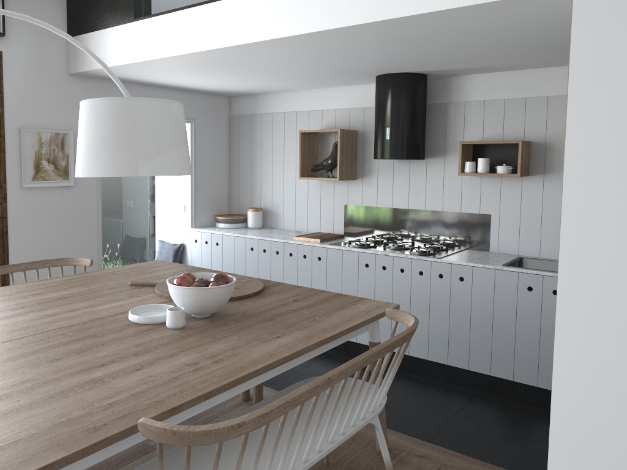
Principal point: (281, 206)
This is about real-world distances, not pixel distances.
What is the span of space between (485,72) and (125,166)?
323 cm

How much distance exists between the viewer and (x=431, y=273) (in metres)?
3.99

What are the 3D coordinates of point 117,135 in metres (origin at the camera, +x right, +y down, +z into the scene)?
(-0.60, -0.25, 1.96)

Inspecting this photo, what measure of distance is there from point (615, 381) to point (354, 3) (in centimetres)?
248

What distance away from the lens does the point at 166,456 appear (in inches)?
72.0

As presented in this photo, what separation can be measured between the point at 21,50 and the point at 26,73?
0.17 m

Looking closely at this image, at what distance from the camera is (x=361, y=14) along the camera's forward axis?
273 centimetres

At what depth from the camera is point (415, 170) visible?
463 centimetres

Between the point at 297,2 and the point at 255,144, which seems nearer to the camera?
the point at 297,2

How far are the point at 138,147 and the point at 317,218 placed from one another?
11.3 ft

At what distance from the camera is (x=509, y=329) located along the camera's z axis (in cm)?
366

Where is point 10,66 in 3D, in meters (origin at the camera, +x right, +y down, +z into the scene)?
(-2.04, -1.05, 4.06)

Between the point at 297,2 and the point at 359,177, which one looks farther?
the point at 359,177

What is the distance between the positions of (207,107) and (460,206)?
2.77 meters

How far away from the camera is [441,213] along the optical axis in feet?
14.8

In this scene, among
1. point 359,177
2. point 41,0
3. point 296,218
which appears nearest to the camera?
point 41,0

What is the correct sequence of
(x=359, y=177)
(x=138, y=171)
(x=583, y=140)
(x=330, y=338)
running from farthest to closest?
(x=359, y=177), (x=330, y=338), (x=138, y=171), (x=583, y=140)

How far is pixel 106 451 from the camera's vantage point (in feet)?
4.82

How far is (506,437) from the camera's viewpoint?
3.15m

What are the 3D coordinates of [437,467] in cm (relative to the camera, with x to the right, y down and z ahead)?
(75, 125, 259)

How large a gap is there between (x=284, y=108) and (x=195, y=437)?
14.6ft

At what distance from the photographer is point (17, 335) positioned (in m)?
2.18

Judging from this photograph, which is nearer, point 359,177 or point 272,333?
point 272,333
